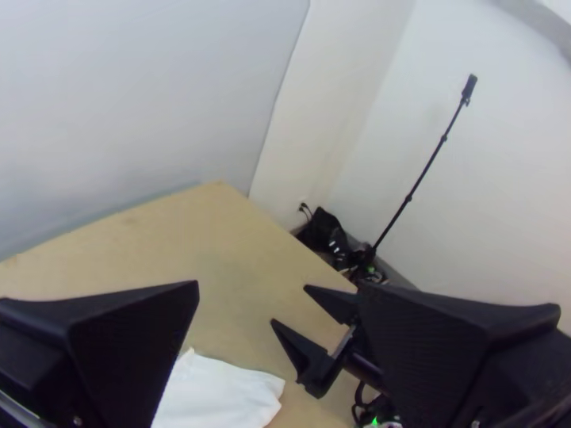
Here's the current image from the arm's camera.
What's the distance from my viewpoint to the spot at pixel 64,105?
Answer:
around 0.39 m
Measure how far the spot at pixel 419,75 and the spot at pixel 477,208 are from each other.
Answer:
around 0.87 m
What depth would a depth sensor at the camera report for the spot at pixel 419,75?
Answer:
around 1.34 m
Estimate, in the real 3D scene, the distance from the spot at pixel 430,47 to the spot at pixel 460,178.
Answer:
around 0.81 m
